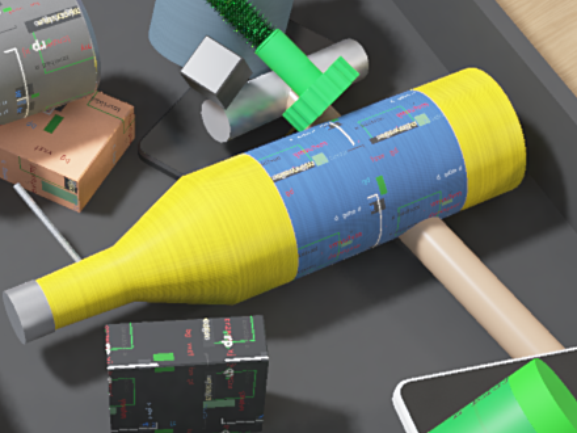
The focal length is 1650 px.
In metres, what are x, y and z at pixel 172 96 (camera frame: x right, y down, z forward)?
(-0.072, -0.074, 1.022)

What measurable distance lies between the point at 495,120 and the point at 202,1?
0.183 m

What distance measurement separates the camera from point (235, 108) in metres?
0.958

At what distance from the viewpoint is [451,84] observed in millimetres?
944

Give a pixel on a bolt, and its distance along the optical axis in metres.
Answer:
[278,51], 0.932 metres

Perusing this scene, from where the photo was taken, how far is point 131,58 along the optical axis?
1.039 metres

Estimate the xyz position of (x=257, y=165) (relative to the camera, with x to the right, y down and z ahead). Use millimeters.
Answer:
(-17, -27, 896)

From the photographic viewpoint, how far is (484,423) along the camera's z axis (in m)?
0.756

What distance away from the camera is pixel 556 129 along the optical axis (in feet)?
3.131

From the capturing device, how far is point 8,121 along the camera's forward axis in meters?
0.933

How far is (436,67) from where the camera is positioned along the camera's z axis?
3.448 feet

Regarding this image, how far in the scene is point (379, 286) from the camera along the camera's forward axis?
94.4cm
